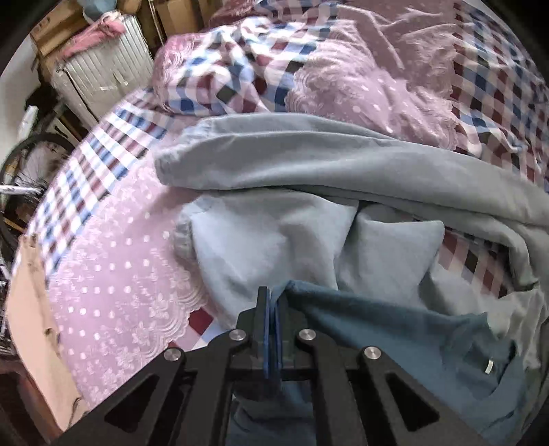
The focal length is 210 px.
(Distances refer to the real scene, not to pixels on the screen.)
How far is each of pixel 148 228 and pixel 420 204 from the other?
297mm

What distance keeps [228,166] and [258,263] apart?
10.3 centimetres

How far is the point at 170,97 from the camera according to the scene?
0.258 meters

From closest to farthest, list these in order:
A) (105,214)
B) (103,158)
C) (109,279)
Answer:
1. (109,279)
2. (105,214)
3. (103,158)

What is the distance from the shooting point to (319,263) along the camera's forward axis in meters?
0.154

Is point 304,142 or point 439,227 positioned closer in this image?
point 439,227

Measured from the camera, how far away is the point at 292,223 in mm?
178

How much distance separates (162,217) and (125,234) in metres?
0.060

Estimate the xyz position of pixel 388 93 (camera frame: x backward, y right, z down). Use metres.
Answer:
(-0.195, 0.153, -0.189)

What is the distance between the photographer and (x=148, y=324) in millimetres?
185

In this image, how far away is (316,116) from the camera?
0.634 ft

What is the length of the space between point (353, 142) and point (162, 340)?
10.84 inches

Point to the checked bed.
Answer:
(497,102)

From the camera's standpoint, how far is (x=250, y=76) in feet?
0.703

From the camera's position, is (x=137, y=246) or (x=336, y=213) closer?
(x=336, y=213)

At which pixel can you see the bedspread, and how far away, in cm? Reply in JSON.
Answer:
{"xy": [112, 277], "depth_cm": 20.5}

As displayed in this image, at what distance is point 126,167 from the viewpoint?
27.0 centimetres

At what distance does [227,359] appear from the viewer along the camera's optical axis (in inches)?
2.48

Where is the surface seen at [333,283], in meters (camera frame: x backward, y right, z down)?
(-0.148, 0.045, 0.033)
